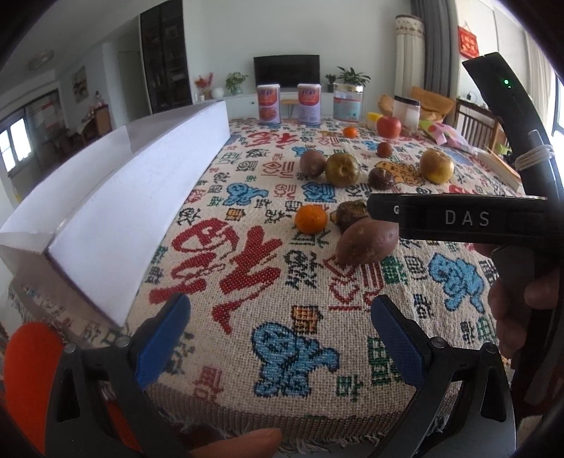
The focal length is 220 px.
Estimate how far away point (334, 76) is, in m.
2.273
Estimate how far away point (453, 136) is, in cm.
45.4
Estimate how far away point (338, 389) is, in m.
0.110
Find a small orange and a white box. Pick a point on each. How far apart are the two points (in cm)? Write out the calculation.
Small orange: pixel (310, 220), depth: about 21.0 cm
White box: pixel (104, 252), depth: about 13.3 cm
Difference across the image: about 17.2 cm
Depth difference = 21.0 - 13.3 = 7.7 cm
Straight-line distance = sqrt(difference across the image^2 + depth difference^2) = sqrt(17.2^2 + 7.7^2) = 18.8 cm
